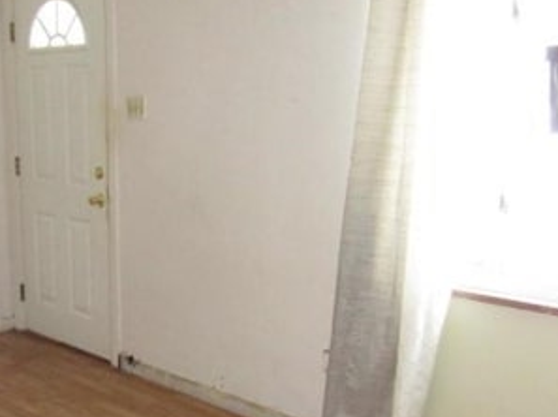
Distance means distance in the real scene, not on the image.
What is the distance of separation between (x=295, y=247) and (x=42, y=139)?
2.08 meters

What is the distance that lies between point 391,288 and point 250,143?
101 cm

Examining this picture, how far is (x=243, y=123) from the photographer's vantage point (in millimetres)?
3662

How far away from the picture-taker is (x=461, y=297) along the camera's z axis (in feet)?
9.85

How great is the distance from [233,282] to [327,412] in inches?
32.2

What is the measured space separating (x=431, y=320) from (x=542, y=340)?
0.37 metres

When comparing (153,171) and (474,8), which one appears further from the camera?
(153,171)

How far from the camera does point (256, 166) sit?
362 cm

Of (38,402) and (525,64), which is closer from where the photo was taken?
(525,64)

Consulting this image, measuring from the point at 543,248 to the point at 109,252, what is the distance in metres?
2.40

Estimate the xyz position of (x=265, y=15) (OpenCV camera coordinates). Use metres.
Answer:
(-0.06, -0.82, 3.53)

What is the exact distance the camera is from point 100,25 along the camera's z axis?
14.2 feet

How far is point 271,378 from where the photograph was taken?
3638 millimetres

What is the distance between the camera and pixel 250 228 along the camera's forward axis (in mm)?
3667

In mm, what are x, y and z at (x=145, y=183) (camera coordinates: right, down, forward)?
(-700, -132, 4166)

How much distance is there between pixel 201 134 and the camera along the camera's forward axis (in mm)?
3856

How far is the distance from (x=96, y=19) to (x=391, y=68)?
199 centimetres

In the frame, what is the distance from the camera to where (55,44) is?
4.64m

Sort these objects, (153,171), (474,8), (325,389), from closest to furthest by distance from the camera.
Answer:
(474,8)
(325,389)
(153,171)

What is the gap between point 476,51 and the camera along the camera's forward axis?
9.19 ft

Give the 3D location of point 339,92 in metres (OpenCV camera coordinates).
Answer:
(0.23, -0.46, 3.30)

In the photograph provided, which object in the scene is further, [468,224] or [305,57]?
[305,57]

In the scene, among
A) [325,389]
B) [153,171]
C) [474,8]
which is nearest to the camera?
[474,8]
